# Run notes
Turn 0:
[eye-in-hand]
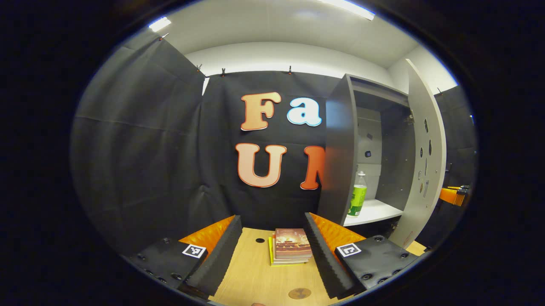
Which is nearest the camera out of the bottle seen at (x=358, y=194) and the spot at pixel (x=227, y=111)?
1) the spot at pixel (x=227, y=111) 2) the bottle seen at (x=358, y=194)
2
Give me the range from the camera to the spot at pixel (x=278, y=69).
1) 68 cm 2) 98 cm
2
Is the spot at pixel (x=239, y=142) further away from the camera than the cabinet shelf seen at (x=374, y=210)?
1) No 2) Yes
2
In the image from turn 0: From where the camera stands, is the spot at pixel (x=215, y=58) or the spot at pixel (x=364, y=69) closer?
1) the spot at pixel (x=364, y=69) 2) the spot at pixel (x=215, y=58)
2
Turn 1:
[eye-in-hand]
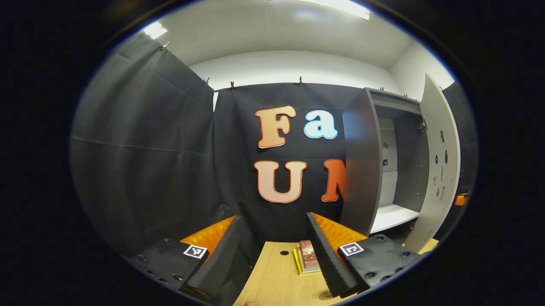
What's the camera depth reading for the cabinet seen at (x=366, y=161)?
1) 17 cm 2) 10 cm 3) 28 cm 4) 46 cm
4
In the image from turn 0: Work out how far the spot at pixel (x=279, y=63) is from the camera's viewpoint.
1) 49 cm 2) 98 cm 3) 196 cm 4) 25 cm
2
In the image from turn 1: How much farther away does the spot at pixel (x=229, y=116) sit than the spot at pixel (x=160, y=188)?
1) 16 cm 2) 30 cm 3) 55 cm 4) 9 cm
3
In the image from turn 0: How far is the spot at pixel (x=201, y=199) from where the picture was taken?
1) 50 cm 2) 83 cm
2
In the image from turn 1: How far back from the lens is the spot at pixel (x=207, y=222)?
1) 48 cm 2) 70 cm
2
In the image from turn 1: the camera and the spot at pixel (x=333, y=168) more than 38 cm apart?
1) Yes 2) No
1
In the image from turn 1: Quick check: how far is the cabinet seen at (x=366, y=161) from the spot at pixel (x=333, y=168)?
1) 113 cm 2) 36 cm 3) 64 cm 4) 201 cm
2
